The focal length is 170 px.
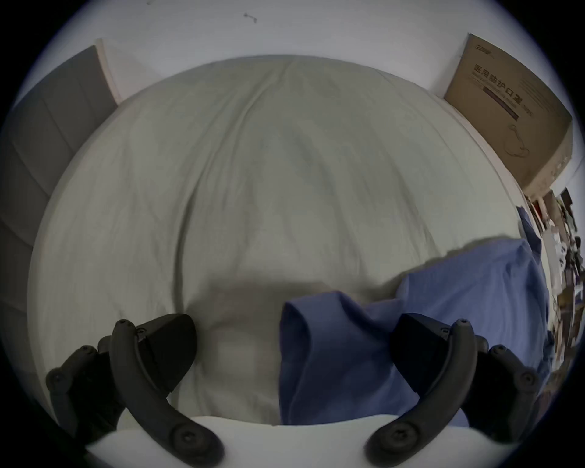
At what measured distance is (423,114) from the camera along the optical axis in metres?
0.200

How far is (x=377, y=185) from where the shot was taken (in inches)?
4.09

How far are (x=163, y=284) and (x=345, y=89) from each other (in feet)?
1.043

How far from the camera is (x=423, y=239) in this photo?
0.089m

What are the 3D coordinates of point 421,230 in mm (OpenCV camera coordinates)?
(82, -3, 91)

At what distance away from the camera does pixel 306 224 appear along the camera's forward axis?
0.291ft

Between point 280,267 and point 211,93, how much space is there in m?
0.281

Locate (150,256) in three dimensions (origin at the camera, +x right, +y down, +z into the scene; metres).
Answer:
(-0.082, 0.012, 0.077)

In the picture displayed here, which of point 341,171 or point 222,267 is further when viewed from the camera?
point 341,171

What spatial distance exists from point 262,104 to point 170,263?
0.179 m

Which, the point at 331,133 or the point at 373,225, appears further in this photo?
the point at 331,133

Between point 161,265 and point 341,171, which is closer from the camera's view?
point 161,265

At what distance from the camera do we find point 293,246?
83 millimetres

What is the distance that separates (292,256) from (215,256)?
3.8cm

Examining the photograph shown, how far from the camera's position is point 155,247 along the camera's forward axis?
8.0 centimetres

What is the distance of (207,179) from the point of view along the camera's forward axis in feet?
0.335

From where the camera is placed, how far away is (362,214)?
9.3 cm

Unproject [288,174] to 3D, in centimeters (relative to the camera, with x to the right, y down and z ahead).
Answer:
(-0.3, -3.8, 10.4)

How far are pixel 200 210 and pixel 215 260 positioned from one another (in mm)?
33

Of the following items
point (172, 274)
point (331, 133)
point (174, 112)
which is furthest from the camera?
point (174, 112)

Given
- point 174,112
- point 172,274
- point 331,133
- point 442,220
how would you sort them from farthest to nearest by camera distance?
point 174,112 > point 331,133 > point 442,220 > point 172,274

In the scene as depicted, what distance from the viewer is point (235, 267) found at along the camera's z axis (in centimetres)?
7.8

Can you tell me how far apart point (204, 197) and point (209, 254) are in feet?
0.126
